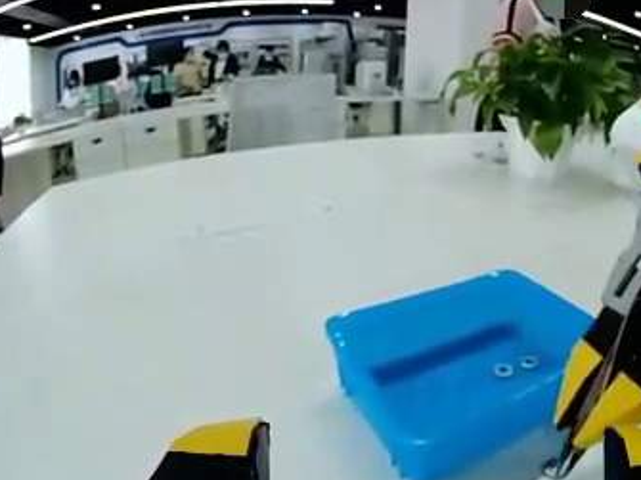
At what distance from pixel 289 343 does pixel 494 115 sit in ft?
2.099

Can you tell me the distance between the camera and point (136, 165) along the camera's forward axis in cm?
243.1

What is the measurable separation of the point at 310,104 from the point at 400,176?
1113 millimetres

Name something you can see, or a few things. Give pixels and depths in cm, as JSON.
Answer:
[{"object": "container", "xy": [381, 410], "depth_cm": 19.7}, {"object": "tweezers", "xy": [571, 450], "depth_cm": 16.3}]

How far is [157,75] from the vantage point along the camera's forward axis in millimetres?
4552

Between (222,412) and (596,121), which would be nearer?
(222,412)

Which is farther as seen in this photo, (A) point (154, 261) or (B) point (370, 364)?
(A) point (154, 261)

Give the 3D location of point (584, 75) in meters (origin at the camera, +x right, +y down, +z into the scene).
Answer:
(0.454, -0.304, 0.565)

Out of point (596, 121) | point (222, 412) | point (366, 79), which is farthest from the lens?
point (366, 79)

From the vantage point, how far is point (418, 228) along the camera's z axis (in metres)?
0.544

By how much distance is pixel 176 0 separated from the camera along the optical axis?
4336mm

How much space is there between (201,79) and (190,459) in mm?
5194

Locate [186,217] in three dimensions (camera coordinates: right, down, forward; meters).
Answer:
(-0.226, -0.036, 0.649)

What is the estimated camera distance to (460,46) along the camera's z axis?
2601 millimetres

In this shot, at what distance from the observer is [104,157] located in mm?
2369

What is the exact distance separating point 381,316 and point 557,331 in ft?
0.446

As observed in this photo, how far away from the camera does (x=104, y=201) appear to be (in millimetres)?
773

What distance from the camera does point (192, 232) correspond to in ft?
1.912
